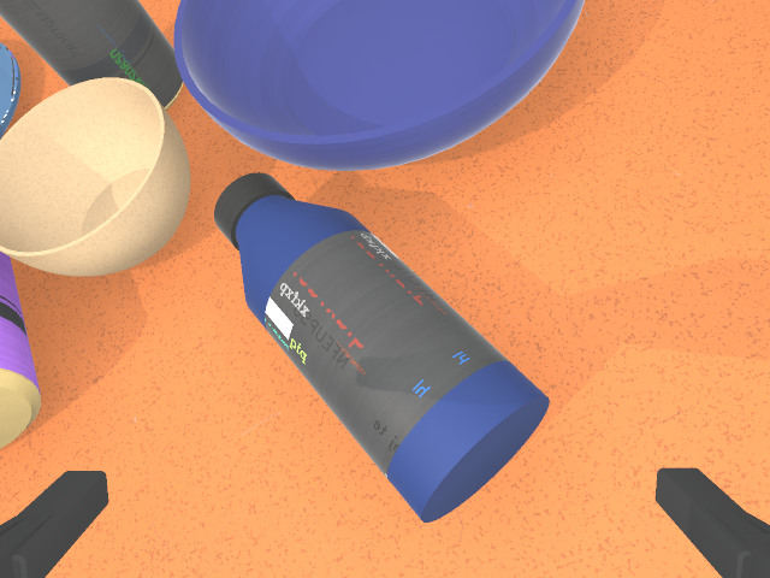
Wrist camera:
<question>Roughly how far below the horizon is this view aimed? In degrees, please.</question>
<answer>60°.</answer>
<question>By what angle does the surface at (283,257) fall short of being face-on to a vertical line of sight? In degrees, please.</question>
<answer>10°.</answer>
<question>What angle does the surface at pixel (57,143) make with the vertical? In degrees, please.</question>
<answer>13°.</answer>
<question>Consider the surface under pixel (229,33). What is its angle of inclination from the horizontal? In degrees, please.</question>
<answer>59°.</answer>
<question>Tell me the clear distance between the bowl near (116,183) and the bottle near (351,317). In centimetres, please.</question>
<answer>2.7 centimetres.</answer>
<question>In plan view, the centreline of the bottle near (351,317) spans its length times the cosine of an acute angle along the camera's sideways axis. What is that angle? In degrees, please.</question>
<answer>50°.</answer>
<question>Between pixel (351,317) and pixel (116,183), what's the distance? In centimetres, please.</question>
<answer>18.5 centimetres.</answer>
